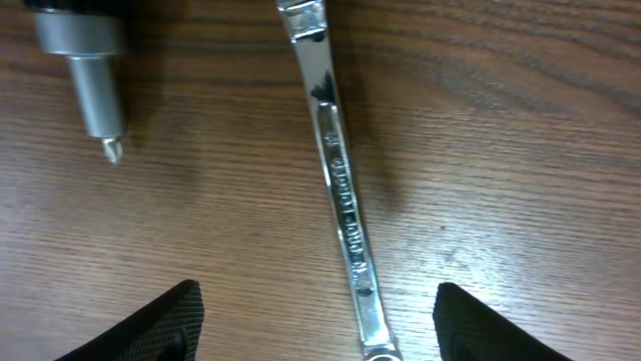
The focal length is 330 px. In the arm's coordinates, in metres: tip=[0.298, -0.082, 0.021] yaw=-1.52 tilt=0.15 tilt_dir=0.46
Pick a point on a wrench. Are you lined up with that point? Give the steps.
Wrench: pixel (333, 139)
Where the gripper would land: (322, 245)
Error right in the image ≈ 0.003 m
Error up in the image ≈ 0.043 m
Image right, in the arm's axes = (cos(yaw), sin(yaw)) = (cos(-1.52), sin(-1.52)) = (0.051, -0.999)
Image up, in the arm's axes = (-sin(yaw), cos(yaw)) = (0.999, 0.051)
Move = error right * image right + error up * image up = 0.003 * (0.051, -0.999) + 0.043 * (0.999, 0.051) = (0.043, -0.001) m
Target = tip + move = (0.298, -0.082) + (0.043, -0.001) = (0.341, -0.083) m
Distance to move = sqrt(0.043^2 + (-0.001)^2) = 0.043 m
Lined up (within 0.02 m)? 0.043 >= 0.02, so no
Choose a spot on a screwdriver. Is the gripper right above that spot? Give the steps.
Screwdriver: pixel (78, 24)
Where the gripper would land: (322, 245)
Error right in the image ≈ -0.066 m
Error up in the image ≈ 0.075 m
Image right, in the arm's axes = (cos(yaw), sin(yaw)) = (cos(-1.52), sin(-1.52)) = (0.051, -0.999)
Image up, in the arm's axes = (-sin(yaw), cos(yaw)) = (0.999, 0.051)
Move = error right * image right + error up * image up = -0.066 * (0.051, -0.999) + 0.075 * (0.999, 0.051) = (0.072, 0.070) m
Target = tip + move = (0.298, -0.082) + (0.072, 0.070) = (0.370, -0.012) m
Distance to move = sqrt(0.072^2 + 0.070^2) = 0.100 m
Lined up (within 0.02 m)? 0.100 >= 0.02, so no
